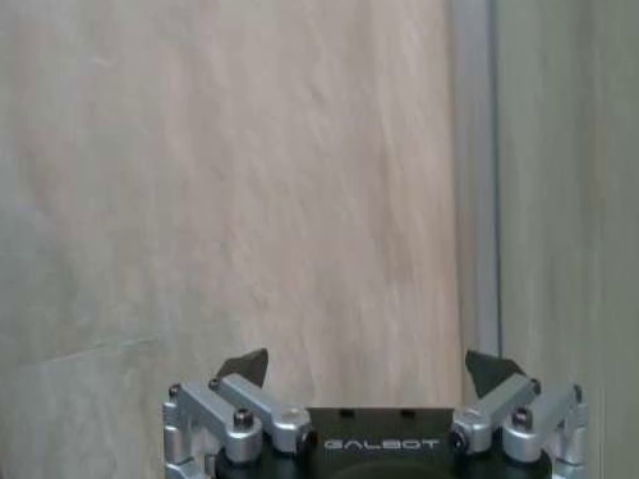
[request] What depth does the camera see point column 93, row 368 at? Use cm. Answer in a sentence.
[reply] By my estimate, point column 93, row 368 is 44.3 cm from the camera.
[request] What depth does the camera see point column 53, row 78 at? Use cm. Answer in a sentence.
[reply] By my estimate, point column 53, row 78 is 39.2 cm from the camera.
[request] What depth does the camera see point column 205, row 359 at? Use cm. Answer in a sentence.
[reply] By my estimate, point column 205, row 359 is 45.4 cm from the camera.
